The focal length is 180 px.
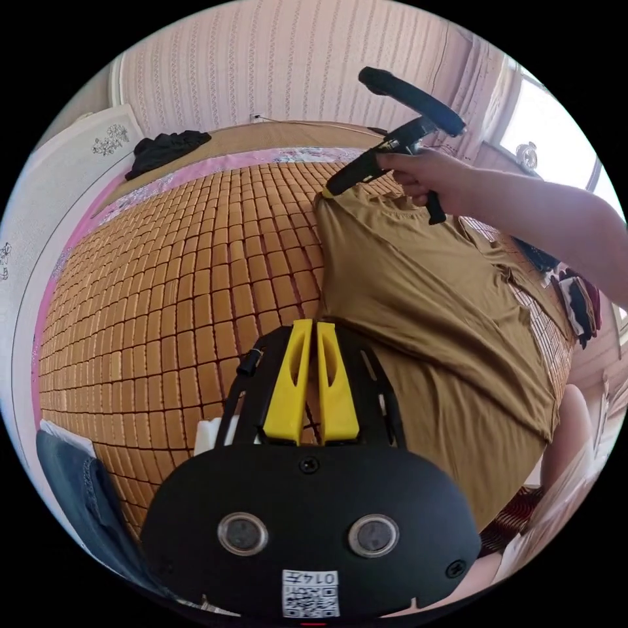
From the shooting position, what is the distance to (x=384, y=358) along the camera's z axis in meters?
0.168

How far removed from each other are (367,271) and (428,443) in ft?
0.650

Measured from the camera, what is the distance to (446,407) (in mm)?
150

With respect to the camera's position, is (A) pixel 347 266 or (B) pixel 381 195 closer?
(A) pixel 347 266

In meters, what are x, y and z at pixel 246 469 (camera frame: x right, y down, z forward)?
(-0.021, 0.045, 0.043)

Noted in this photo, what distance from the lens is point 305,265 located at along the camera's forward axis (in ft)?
0.674

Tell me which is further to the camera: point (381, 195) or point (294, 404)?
point (381, 195)

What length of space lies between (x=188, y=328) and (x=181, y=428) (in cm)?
9.8

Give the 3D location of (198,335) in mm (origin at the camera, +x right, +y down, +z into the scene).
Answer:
(-117, 14, 161)

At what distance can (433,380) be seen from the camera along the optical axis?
6.36 inches

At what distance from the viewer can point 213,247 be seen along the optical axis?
0.683ft

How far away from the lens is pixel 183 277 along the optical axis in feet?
0.612

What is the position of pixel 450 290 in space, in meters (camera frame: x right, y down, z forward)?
(0.188, -0.042, 0.219)

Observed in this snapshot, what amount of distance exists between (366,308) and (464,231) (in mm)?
344

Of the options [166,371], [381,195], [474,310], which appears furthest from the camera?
[381,195]

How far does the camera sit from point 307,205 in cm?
26.2

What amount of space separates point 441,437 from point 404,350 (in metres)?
0.100

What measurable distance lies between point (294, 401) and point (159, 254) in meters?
0.287

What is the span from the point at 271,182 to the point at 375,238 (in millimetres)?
239

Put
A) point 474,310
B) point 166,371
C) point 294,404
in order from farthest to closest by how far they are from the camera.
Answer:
point 474,310, point 166,371, point 294,404

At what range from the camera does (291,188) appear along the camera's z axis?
29.1cm

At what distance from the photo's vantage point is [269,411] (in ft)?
0.216

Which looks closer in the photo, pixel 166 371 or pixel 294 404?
pixel 294 404
